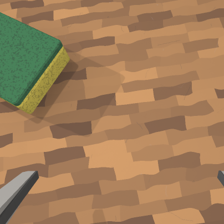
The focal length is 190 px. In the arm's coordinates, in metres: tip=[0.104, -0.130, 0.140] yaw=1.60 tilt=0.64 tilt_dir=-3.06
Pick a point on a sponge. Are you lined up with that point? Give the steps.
Sponge: pixel (13, 57)
Going straight down, the gripper lands at: (130, 176)
Gap right in the image ≈ -0.098 m
Gap up in the image ≈ 0.097 m
Image right, in the arm's axes = (cos(yaw), sin(yaw)) = (cos(1.60), sin(1.60)) = (-0.029, 1.000)
Image up, in the arm's axes = (-sin(yaw), cos(yaw)) = (-1.000, -0.029)
Move = gap right · image right + gap up · image up = -0.098 · (-0.029, 1.000) + 0.097 · (-1.000, -0.029) = (-0.094, -0.101) m
Goal = tip + move = (0.104, -0.130) + (-0.094, -0.101) = (0.010, -0.231) m
Distance to move = √((-0.094)² + (-0.101)²) = 0.138 m
Lined up (within 0.02 m)? 0.138 ≥ 0.02, so no
